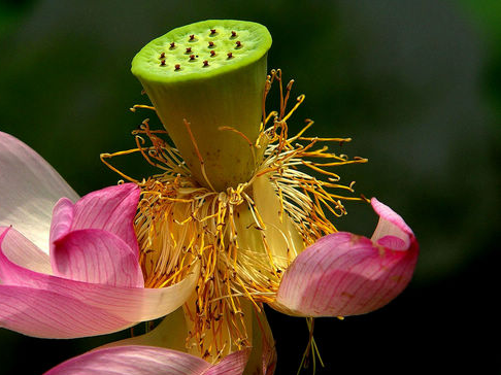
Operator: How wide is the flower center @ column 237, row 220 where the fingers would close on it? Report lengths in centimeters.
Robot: 7.8 centimeters
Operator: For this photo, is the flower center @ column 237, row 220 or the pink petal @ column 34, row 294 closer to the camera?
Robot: The pink petal
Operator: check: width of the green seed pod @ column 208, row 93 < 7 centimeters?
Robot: Yes
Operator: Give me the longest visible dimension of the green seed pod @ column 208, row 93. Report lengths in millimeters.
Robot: 49 millimeters
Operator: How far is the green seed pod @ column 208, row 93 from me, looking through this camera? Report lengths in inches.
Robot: 17.6 inches
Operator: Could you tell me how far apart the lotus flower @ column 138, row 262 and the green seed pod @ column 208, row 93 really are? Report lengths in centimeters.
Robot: 5.7 centimeters
